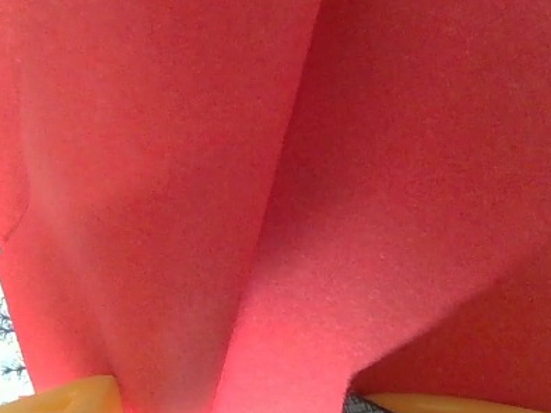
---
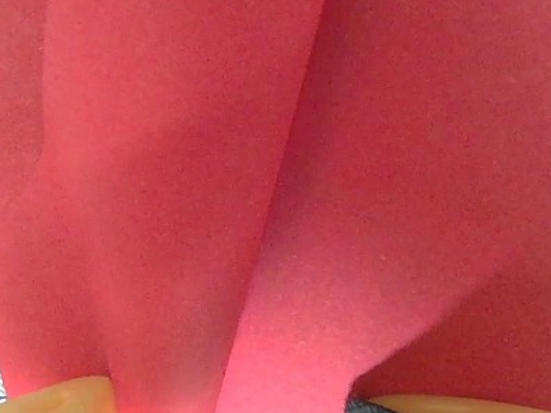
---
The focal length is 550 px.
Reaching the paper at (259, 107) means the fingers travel 0.0 centimeters to the right, 5.3 centimeters up and 0.6 centimeters back.
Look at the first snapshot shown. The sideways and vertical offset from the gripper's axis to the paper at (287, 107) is 0.4 centimeters to the right and 5.2 centimeters up.
